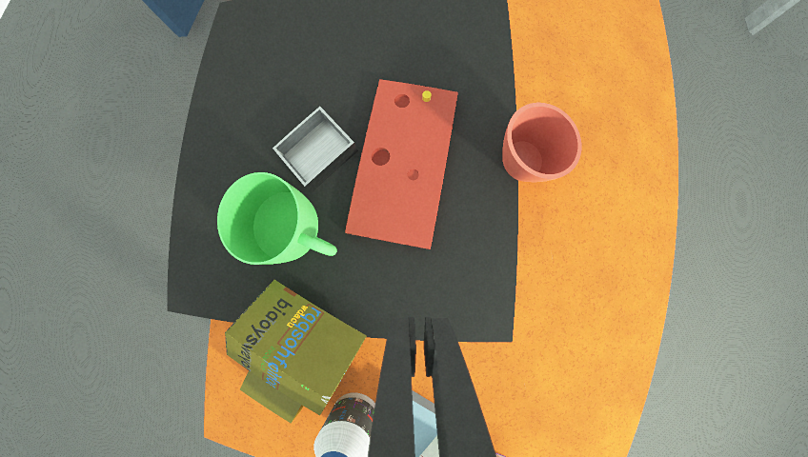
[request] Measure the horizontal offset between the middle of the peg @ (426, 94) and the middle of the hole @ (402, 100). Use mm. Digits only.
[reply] 27
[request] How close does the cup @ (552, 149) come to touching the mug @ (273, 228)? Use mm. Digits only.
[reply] 187
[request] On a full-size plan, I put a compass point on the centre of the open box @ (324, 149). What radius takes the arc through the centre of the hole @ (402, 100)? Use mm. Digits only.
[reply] 109
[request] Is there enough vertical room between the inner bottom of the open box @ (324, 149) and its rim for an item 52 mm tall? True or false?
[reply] False.
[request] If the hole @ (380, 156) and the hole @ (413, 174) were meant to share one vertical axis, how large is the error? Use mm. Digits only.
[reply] 40
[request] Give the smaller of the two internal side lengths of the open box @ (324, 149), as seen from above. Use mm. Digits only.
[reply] 53
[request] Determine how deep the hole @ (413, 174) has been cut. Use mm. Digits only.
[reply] 4
